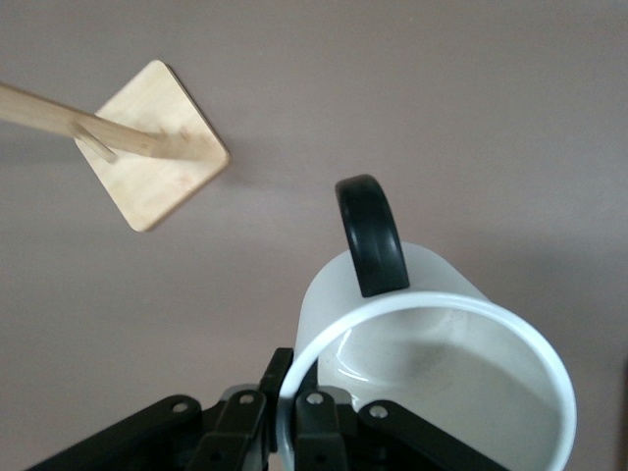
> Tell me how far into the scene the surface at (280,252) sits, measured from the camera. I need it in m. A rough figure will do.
0.46 m
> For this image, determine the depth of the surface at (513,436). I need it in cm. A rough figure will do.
14 cm
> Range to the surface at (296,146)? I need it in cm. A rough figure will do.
45 cm
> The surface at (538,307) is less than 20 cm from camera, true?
no
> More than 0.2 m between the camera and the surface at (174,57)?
yes
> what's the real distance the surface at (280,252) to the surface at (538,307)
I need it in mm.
295 mm
